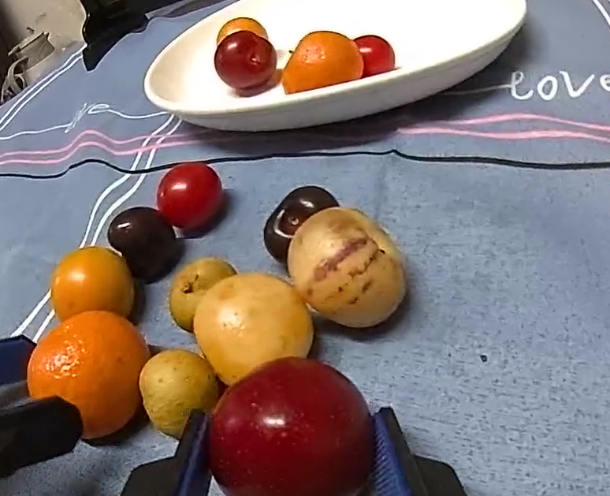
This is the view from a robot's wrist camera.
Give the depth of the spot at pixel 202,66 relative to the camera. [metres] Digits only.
0.347
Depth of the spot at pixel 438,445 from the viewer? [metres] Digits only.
0.122
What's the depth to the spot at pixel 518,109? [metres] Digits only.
0.214
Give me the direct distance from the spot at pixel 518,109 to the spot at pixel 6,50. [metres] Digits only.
1.704
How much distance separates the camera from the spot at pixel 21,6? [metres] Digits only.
1.332
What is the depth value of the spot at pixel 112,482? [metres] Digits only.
0.138
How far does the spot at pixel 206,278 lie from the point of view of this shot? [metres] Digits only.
0.166
